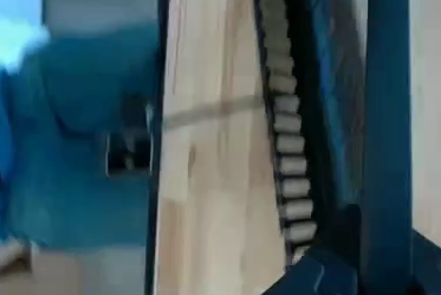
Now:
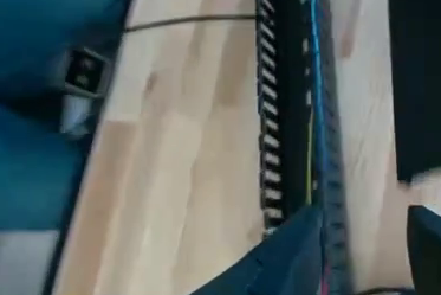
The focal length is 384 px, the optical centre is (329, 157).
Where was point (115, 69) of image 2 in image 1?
[161, 142]
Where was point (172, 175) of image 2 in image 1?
[221, 267]
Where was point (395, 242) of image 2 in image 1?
out of view
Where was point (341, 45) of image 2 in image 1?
hidden
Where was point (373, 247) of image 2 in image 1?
out of view
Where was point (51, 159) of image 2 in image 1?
[127, 237]
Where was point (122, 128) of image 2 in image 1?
[174, 209]
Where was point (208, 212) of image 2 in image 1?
out of view
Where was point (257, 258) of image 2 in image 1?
on the gripper
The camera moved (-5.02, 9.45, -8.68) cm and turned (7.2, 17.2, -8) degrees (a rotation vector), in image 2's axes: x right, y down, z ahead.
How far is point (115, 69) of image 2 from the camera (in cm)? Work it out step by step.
In image 1: (161, 142)
Lens distortion: small
Without the rotation = (161, 142) rotated by (-7.2, -17.2, 8) degrees = (-1, 155)
Disparity in x = -1 - 115 = -116 px
Pixels from centre = -1 - 329 = -330 px
Depth = (focal length * move right - pixels from centre * move ahead) / disparity = (384 * (-5.02) - (-330) * (-8.68)) / (-116) = (-1927.68 - 2864.4) / (-116) = -4792.08 / (-116) = 41.3 cm
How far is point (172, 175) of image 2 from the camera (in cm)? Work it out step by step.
In image 1: (221, 267)
Lens distortion: small
Without the rotation = (221, 267) rotated by (-7.2, -17.2, 8) degrees = (49, 315)
Disparity in y = 315 - 175 = 140 px
Pixels from centre = 315 - 157 = 158 px
Depth = (focal length * move down - pixels from centre * move ahead) / disparity = (384 * 9.45 - 158 * (-8.68)) / 140 = (3628.8 - (-1371.44)) / 140 = 5000.24 / 140 = 35.7 cm
